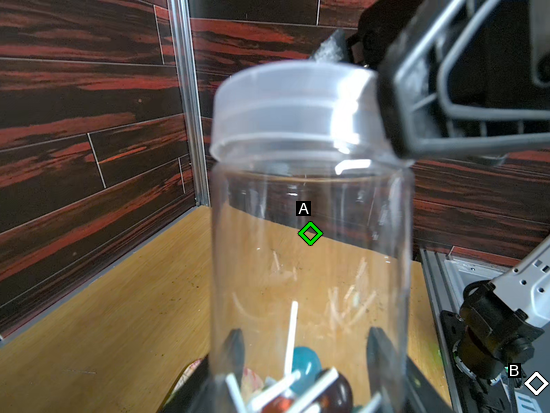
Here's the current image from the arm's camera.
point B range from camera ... 335 mm.
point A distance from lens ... 58 mm.
